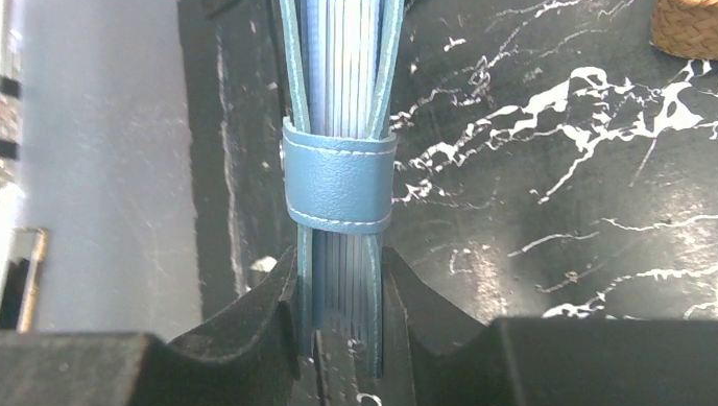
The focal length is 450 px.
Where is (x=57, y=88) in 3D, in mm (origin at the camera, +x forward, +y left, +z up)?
(645, 441, 168)

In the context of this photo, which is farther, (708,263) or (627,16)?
(627,16)

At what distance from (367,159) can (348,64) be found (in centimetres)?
2.3

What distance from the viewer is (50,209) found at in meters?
0.601

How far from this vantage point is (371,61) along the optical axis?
10.4cm

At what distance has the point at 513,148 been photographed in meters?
0.302

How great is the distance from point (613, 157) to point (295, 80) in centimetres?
23.7

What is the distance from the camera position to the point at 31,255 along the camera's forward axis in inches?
23.11

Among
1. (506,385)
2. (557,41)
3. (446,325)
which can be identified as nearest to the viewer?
(506,385)

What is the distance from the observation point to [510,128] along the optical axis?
0.305 m

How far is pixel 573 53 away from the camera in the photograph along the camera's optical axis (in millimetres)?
292

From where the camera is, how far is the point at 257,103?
1.418ft

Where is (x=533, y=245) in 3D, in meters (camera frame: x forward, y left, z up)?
(0.287, -0.110, -0.027)

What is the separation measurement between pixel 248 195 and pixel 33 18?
610mm

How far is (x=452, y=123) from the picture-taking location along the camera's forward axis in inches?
12.86

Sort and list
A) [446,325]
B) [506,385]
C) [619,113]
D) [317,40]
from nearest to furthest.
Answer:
[506,385] < [446,325] < [317,40] < [619,113]

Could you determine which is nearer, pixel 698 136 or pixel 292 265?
pixel 292 265

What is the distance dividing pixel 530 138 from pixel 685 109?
0.275 feet

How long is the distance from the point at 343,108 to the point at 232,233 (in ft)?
1.106

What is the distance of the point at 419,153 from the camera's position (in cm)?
33.6

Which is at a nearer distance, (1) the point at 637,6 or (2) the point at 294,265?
(2) the point at 294,265

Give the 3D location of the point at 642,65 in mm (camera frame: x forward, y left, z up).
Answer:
(271, -169, 83)

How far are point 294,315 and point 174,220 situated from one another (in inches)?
15.83
